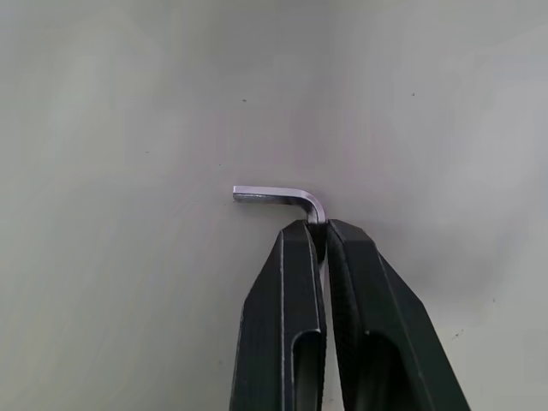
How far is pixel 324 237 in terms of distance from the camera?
3.59 inches

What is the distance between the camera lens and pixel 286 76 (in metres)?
0.104

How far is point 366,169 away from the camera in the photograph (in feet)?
0.341

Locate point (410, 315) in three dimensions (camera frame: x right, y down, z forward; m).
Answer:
(0.026, 0.020, 0.063)

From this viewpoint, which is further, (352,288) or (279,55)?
(279,55)

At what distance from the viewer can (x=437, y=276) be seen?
0.101 metres

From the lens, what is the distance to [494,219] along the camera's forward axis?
10.2 centimetres

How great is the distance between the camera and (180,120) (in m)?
0.105

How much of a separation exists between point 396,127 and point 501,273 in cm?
5.4

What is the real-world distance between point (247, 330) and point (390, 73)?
8.6 centimetres

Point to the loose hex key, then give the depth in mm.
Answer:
(282,194), 96 mm

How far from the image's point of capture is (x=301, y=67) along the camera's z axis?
10.4 cm

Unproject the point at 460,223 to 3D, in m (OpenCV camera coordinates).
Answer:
(0.057, 0.006, 0.102)

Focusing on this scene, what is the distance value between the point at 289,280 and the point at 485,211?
71mm

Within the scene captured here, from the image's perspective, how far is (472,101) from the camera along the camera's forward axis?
103mm

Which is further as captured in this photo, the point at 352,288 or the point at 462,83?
the point at 462,83

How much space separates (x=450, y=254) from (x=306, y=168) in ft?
0.166
